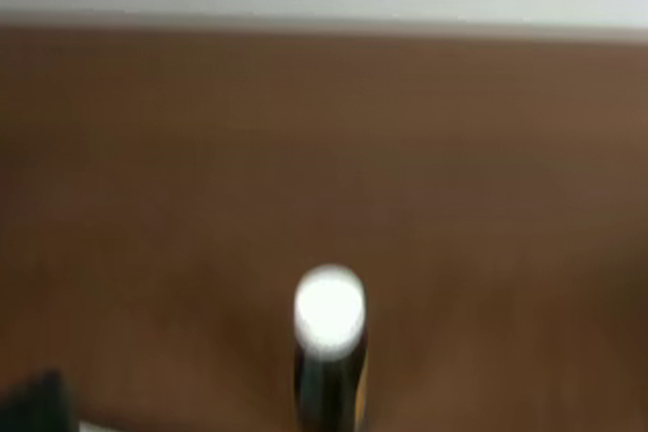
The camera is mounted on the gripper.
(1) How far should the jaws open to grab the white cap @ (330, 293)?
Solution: 2.9 centimeters
